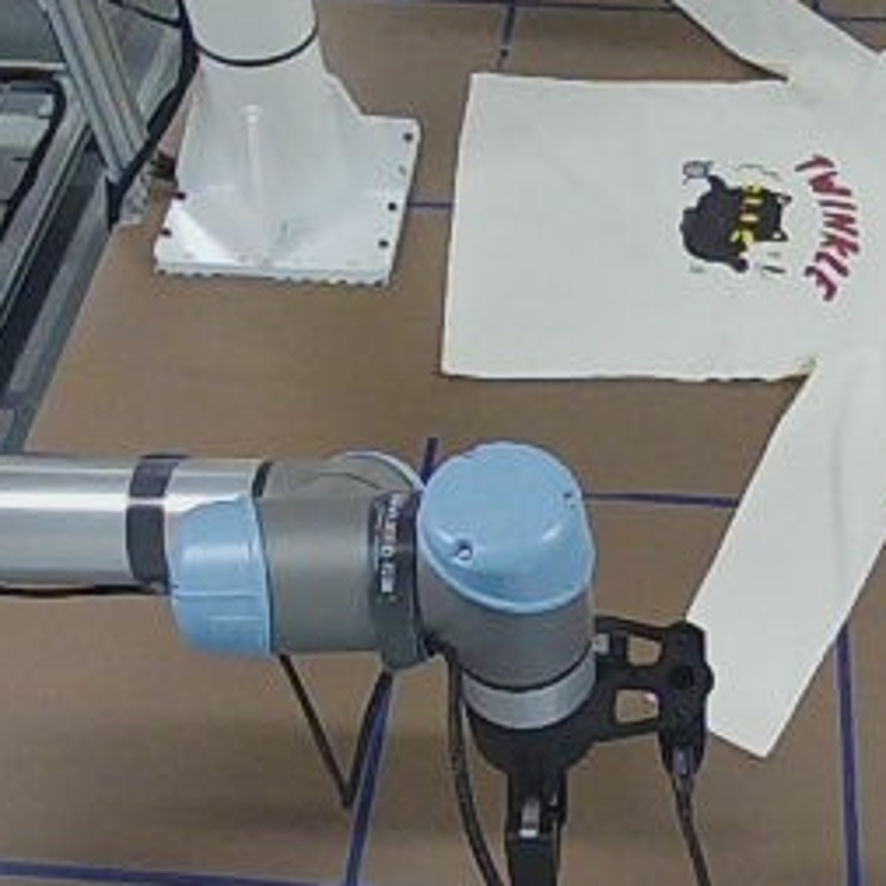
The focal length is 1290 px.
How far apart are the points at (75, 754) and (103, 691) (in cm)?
6.0
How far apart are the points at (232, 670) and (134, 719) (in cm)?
9.0
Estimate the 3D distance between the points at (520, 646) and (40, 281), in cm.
231.2
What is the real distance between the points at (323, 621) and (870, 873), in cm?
60.6
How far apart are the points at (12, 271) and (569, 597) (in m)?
2.229
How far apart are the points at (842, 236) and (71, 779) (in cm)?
97.2
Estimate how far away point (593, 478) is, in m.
1.259
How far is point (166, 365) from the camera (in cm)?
133.6
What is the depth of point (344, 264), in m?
1.404
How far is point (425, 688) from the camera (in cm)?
112.9
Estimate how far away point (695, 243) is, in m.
1.446
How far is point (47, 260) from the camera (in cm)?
261.1
